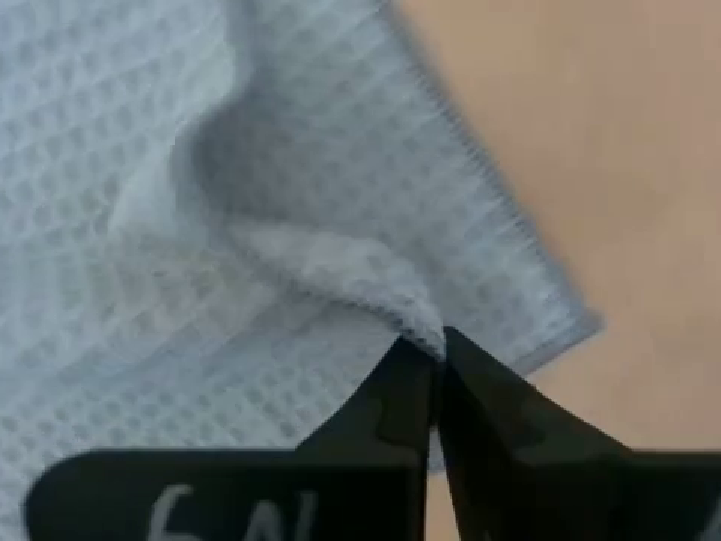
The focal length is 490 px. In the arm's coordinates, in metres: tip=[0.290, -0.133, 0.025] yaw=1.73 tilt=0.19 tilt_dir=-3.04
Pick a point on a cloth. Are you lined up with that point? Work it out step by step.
Cloth: at (212, 208)
Where the gripper would land: (427, 319)
Offset right in the picture ≈ -0.057 m
Offset up in the picture ≈ 0.031 m
Picture right, in the arm's axes = (cos(yaw), sin(yaw)) = (cos(1.73), sin(1.73)) = (-0.159, 0.987)
Picture up, in the arm's axes = (-sin(yaw), cos(yaw)) = (-0.987, -0.159)
Move = offset right × picture right + offset up × picture up = -0.057 × (-0.159, 0.987) + 0.031 × (-0.987, -0.159) = (-0.022, -0.061) m
Target = tip + move = (0.290, -0.133) + (-0.022, -0.061) = (0.268, -0.194) m
Length of the move = √((-0.022)² + (-0.061)²) = 0.065 m
Lined up (within 0.02 m)? 0.065 ≥ 0.02, so no
